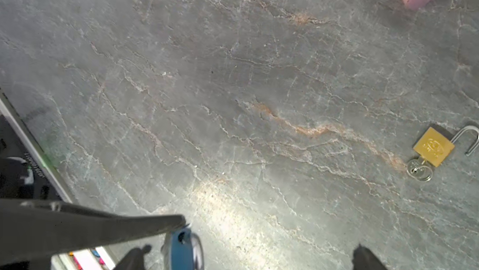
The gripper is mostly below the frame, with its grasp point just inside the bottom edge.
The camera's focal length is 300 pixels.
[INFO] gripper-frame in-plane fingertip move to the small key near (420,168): 6.3 inches to the right, then 3.6 inches down
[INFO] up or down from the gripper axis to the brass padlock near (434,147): down
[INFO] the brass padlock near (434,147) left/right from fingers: 6.6 inches to the right
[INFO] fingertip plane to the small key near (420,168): 6.0 inches
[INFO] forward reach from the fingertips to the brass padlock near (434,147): 6.1 inches
